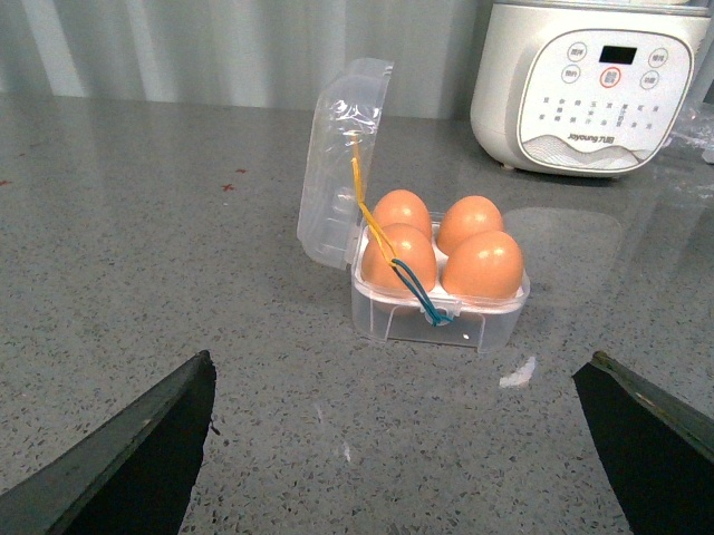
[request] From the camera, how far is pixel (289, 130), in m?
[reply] approx. 0.615 m
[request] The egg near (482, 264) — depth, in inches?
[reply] approx. 9.0 in
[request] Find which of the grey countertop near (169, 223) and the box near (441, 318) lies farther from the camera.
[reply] the grey countertop
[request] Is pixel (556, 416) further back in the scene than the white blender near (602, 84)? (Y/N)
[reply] N
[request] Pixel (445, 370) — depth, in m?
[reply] approx. 0.236 m
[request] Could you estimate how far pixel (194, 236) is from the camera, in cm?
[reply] approx. 34.5 cm
